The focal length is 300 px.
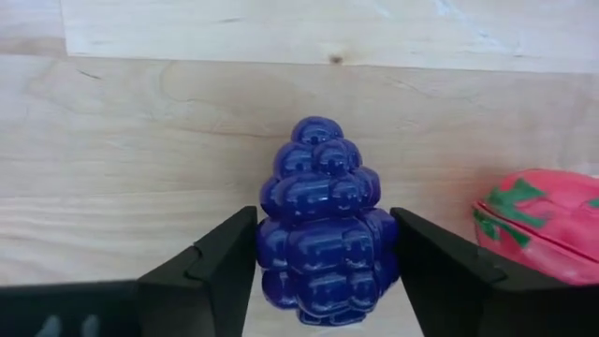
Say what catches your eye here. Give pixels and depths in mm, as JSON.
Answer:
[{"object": "wood table", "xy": [140, 140], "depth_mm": 108}]

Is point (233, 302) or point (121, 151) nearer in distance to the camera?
point (233, 302)

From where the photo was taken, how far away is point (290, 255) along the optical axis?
0.085m

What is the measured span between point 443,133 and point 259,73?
8.1 cm

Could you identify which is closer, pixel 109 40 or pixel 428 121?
pixel 109 40

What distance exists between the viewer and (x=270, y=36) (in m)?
0.110

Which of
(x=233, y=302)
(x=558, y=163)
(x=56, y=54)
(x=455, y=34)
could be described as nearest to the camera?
(x=233, y=302)

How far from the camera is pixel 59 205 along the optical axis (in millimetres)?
107

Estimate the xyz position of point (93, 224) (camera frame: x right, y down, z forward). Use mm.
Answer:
(-77, 19, 110)

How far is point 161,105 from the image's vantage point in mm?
107

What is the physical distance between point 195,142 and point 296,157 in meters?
0.041

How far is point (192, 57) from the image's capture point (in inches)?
4.19

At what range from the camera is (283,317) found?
0.131 m

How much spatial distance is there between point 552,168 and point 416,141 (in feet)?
0.242

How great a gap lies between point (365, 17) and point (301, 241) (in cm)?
8.7

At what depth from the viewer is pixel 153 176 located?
111 mm

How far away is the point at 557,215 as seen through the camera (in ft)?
0.326

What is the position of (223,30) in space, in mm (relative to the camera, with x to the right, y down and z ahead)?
(-28, -50, 107)
